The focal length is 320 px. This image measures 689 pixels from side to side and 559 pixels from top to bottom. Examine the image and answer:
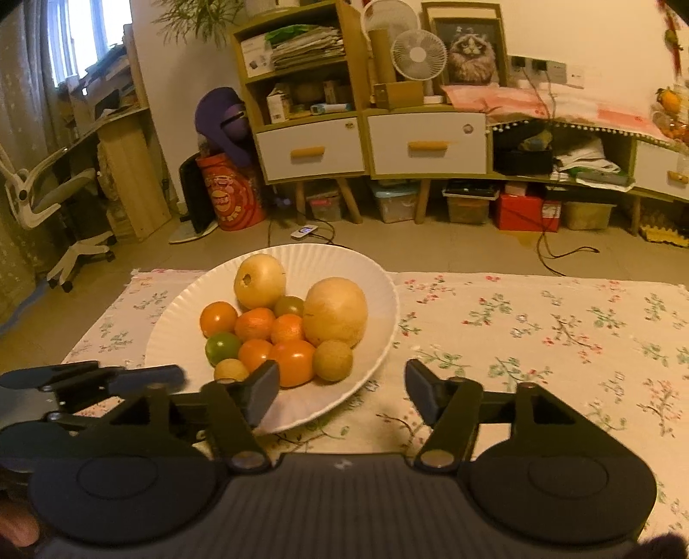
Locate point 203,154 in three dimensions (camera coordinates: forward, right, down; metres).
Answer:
(1.179, -0.586, -0.585)

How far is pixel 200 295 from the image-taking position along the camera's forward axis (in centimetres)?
29.5

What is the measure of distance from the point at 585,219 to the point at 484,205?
0.39 metres

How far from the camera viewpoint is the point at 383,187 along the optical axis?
1060 mm

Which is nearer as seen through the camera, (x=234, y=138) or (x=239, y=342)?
(x=239, y=342)

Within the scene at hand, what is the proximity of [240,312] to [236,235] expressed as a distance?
1.07 m

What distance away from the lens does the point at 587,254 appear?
790mm

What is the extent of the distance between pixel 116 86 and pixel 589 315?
7.430 ft

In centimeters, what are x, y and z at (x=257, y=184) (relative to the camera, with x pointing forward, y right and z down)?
(126.6, -35.6, -45.2)

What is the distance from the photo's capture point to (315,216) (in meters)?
1.20

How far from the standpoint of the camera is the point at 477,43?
79.3cm

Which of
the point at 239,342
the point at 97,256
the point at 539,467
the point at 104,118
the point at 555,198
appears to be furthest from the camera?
the point at 97,256

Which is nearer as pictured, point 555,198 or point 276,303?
point 276,303

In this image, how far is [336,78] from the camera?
95.5 cm

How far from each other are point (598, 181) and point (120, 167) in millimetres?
2072

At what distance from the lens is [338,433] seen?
0.20m

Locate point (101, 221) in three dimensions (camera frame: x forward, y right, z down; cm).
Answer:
(156.5, -151.0, -44.6)

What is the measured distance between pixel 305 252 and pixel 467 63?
1.06 m

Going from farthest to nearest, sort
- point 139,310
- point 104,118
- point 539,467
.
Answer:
point 104,118 > point 139,310 > point 539,467

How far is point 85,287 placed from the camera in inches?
48.94

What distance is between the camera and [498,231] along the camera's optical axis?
0.98m

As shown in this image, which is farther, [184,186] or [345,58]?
[184,186]

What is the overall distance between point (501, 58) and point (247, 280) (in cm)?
117.0
